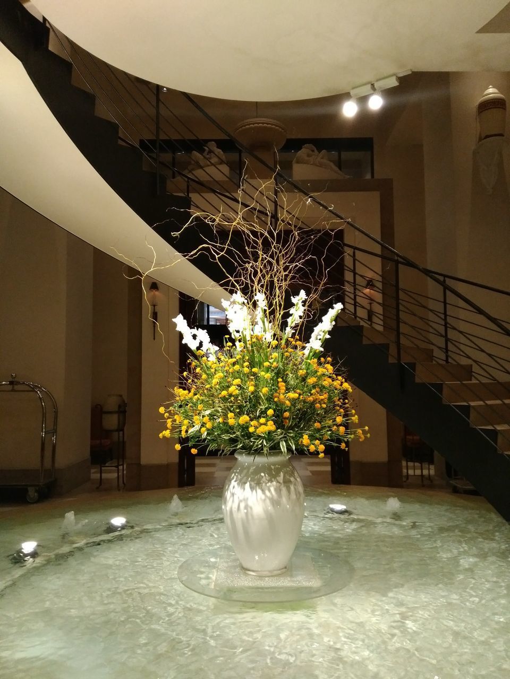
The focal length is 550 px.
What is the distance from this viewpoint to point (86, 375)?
733 centimetres

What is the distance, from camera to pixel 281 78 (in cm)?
437

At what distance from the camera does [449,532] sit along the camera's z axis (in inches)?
128

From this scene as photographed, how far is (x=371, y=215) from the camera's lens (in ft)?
22.3

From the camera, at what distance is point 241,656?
71.9 inches

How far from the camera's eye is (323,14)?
3.56m

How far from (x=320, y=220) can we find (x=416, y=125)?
325cm

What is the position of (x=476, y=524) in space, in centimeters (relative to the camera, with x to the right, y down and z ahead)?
(136, 113, 340)

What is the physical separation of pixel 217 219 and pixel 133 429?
4.55m

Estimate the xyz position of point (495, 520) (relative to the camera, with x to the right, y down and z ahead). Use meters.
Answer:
(1.49, 1.12, 3.45)

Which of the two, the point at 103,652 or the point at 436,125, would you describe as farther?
the point at 436,125

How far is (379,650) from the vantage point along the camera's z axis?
1866 mm

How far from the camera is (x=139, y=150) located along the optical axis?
13.0 feet

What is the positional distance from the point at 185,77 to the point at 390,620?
397 cm

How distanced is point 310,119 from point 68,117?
6.94m

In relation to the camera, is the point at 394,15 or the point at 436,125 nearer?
the point at 394,15

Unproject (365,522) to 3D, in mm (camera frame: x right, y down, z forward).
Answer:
(698, 1157, 3498)

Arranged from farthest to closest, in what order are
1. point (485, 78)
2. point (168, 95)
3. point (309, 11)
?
point (168, 95), point (485, 78), point (309, 11)

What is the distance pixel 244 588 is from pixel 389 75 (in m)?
3.83

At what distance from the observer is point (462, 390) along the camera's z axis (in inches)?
158

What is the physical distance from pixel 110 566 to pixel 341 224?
16.7 feet

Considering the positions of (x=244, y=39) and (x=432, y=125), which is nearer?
(x=244, y=39)

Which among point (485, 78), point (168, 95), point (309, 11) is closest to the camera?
point (309, 11)
